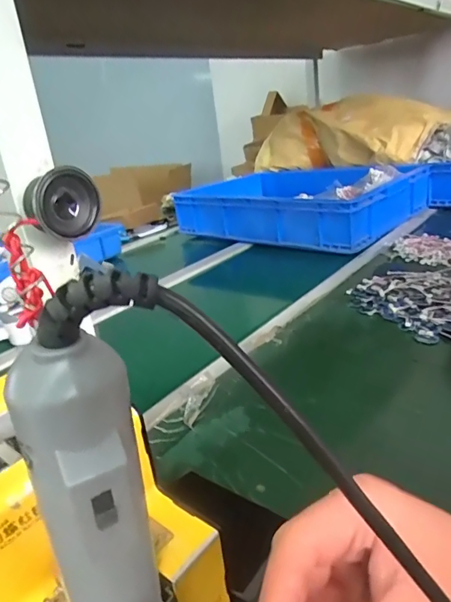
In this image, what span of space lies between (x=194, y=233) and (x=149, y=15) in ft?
2.006

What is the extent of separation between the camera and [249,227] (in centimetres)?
113.8

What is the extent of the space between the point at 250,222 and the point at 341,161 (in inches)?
17.81

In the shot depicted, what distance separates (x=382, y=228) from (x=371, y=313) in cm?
44.2

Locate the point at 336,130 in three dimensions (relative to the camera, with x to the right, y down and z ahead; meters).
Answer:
(0.337, -0.517, 1.359)

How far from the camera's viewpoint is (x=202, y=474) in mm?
416

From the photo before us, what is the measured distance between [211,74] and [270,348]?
2.389 metres

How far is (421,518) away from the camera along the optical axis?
188mm

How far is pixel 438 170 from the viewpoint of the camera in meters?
1.149

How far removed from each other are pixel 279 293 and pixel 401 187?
1.245 feet

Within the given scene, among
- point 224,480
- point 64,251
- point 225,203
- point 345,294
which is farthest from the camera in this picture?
point 225,203

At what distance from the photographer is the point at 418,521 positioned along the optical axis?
0.185 metres

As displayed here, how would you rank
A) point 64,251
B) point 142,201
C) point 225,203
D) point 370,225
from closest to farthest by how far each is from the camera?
point 64,251
point 370,225
point 225,203
point 142,201

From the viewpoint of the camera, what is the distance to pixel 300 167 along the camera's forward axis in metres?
1.495

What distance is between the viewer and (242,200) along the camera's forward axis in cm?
111.9

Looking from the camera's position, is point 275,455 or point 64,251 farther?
point 275,455

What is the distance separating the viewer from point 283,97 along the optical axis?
2.313m

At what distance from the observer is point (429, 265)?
846 mm

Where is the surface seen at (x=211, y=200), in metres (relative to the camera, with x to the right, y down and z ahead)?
(-0.035, -0.262, 1.163)

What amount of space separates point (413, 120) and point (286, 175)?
15.85 inches

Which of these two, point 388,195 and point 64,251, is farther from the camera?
point 388,195

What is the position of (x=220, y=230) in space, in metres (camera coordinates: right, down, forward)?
(-0.012, -0.191, 1.211)

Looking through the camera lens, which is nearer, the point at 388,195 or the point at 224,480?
the point at 224,480
